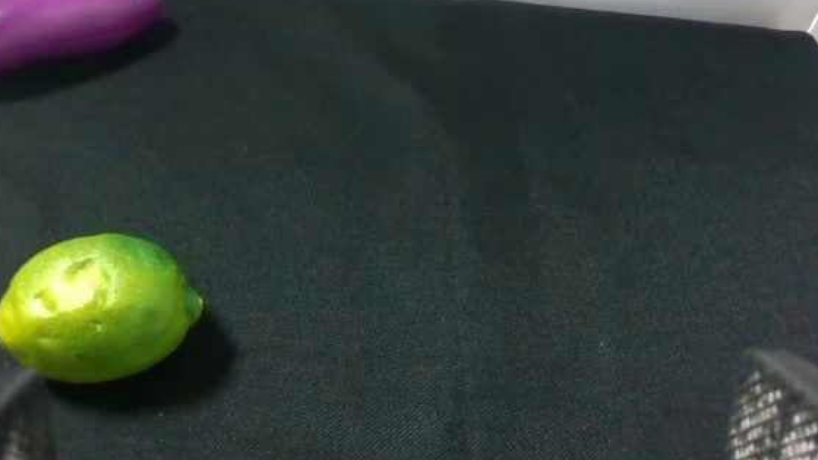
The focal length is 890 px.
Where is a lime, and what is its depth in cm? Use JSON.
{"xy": [97, 306], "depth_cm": 37.8}
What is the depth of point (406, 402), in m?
0.425
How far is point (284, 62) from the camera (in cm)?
58.9
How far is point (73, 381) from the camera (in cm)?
39.6
